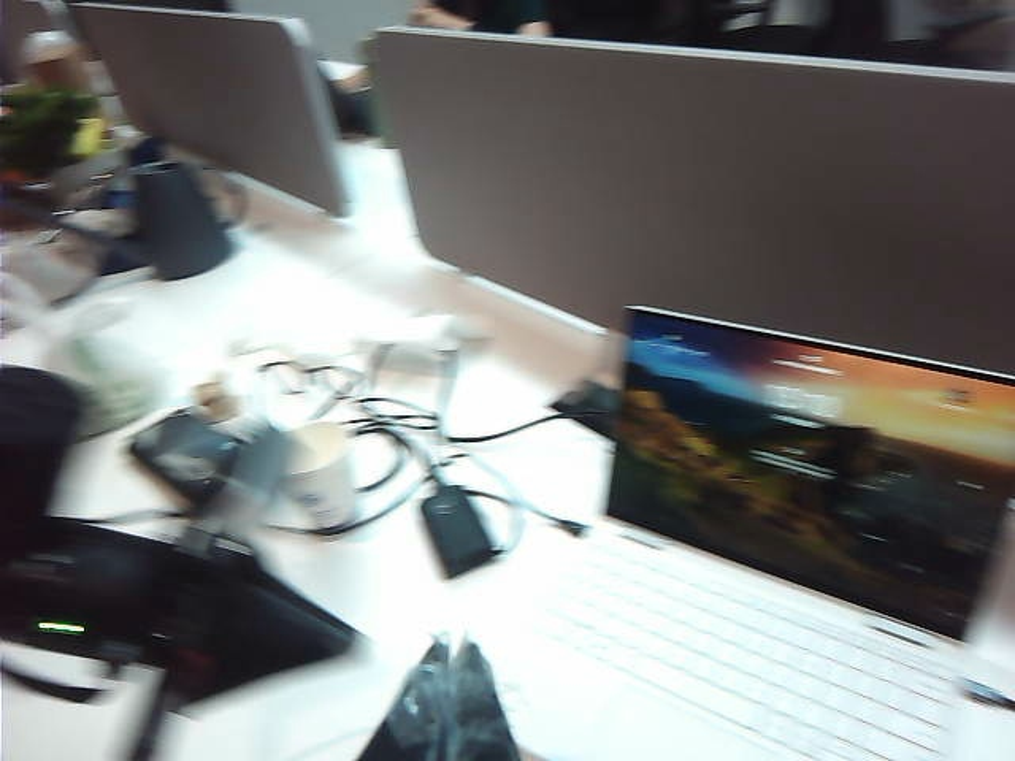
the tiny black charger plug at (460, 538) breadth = 0.05 meters
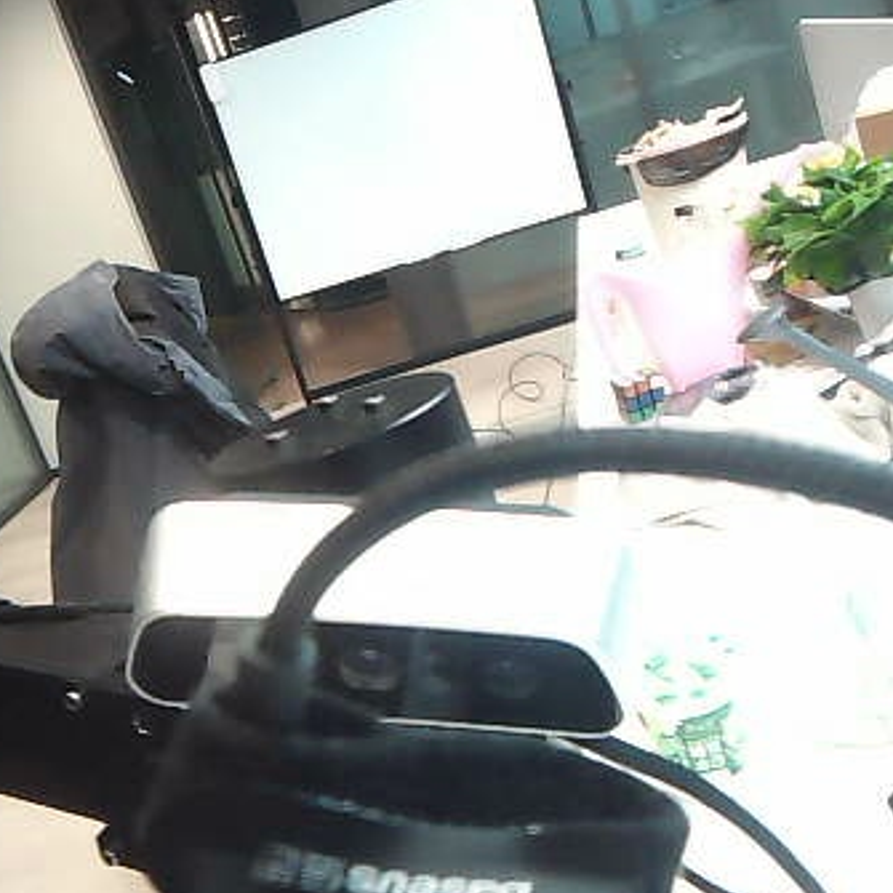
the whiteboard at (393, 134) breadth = 1.17 meters
